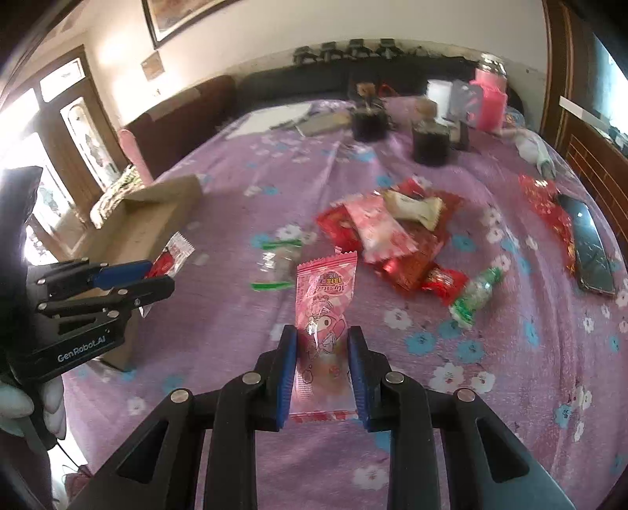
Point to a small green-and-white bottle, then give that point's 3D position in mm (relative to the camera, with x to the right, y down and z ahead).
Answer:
(476, 296), at (121, 21, 159)

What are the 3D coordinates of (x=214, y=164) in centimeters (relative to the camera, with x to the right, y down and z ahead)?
(-21.0, -20.7, 41.4)

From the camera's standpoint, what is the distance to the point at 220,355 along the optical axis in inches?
7.03

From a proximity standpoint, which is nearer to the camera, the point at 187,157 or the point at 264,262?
the point at 264,262

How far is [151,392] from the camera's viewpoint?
159mm

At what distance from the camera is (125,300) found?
0.111m

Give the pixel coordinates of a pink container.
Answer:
(488,102)

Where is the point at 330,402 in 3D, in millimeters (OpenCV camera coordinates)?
(5, 64, 104)

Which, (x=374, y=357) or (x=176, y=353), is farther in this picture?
(x=176, y=353)

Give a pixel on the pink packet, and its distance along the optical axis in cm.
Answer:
(324, 333), 11.7 cm

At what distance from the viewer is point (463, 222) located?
22.4 centimetres

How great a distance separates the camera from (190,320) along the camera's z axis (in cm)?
20.4

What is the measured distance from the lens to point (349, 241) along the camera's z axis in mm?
212

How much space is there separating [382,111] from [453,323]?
35.9 cm

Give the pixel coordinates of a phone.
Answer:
[590,249]

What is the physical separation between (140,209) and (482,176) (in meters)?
0.575

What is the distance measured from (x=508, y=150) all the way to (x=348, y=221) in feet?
1.207

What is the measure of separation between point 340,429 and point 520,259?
22.1 cm

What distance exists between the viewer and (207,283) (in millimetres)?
229

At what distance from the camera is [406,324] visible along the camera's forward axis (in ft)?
0.566

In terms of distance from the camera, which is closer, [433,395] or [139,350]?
[433,395]
